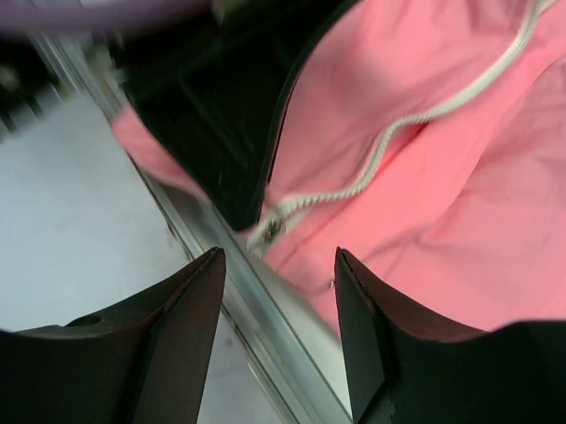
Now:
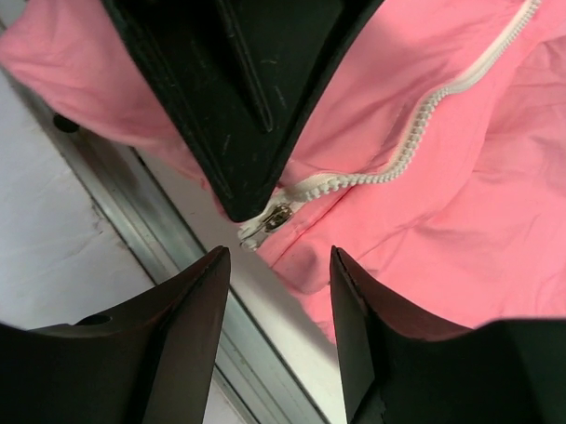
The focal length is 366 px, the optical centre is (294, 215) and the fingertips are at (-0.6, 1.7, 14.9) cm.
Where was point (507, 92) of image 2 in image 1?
[517, 117]
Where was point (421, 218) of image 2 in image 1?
[411, 234]
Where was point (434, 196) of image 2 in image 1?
[421, 213]
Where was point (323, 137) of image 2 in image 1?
[313, 168]
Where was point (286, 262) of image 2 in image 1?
[289, 268]
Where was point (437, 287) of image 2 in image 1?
[440, 297]
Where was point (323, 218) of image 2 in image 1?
[317, 232]
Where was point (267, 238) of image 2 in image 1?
[269, 247]
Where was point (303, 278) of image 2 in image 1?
[306, 282]
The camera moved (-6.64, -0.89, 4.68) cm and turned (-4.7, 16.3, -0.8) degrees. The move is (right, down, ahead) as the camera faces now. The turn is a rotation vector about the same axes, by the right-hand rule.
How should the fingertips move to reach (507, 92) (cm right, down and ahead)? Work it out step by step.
Same point in image 1: (517, 117)
Lens distortion: small
Without the rotation = (517, 117) rotated by (4.7, -16.3, 0.8) degrees = (397, 100)
Shift in x = 397 - 507 = -110 px
Pixels from centre = 397 - 294 = 103 px
Depth = (focal length · move right - pixels from centre · move ahead) / shift = (366 · (-6.64) - 103 · 4.68) / (-110) = (-2430.24 - 482.04) / (-110) = -2912.28 / (-110) = 26.5 cm
Right of the camera ≈ 15.7 cm
Down from the camera ≈ -9.1 cm
From the fingertips = (right, down, depth) - fingertips = (15.7, -9.1, 26.5) - (-0.6, 1.7, 14.9) = (16.3, -10.8, 11.6) cm
Is that point where the fingertips would close? no
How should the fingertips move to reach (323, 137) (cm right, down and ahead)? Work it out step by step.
Same point in image 1: (313, 168)
Lens distortion: small
Without the rotation = (313, 168) rotated by (4.7, -16.3, 0.8) degrees = (208, 135)
Shift in x = 208 - 323 = -115 px
Pixels from centre = 208 - 294 = -86 px
Depth = (focal length · move right - pixels from centre · move ahead) / shift = (366 · (-6.64) - (-86) · 4.68) / (-115) = (-2430.24 - (-402.48)) / (-115) = -2027.76 / (-115) = 17.6 cm
Right of the camera = (x - centre x) · depth / focal length = (323 - 294) · 17.6 / 366 = 1.4 cm
Down from the camera = (y - centre y) · depth / focal length = (137 - 215) · 17.6 / 366 = -3.8 cm
From the fingertips = (right, down, depth) - fingertips = (1.4, -3.8, 17.6) - (-0.6, 1.7, 14.9) = (2.0, -5.5, 2.7) cm
Is that point where the fingertips would close? no
